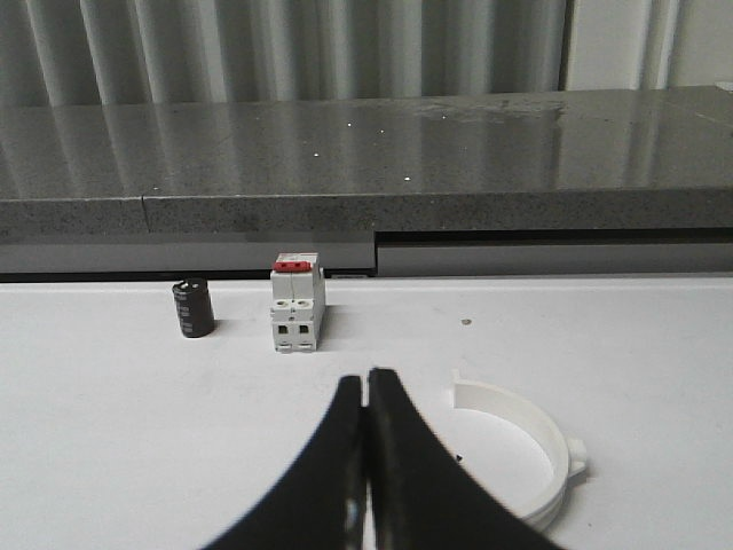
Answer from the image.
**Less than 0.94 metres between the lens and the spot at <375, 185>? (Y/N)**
Y

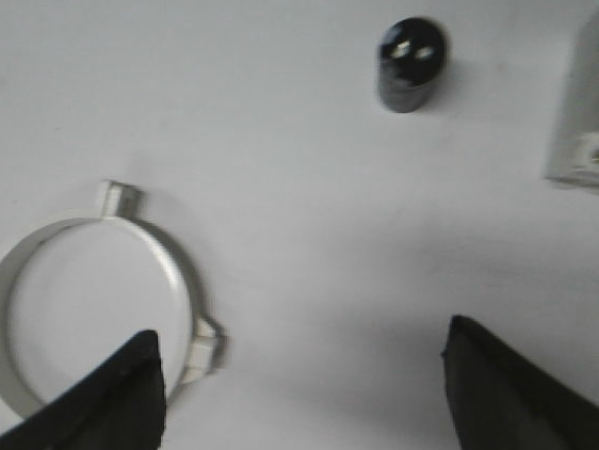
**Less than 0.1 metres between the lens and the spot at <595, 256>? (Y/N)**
N

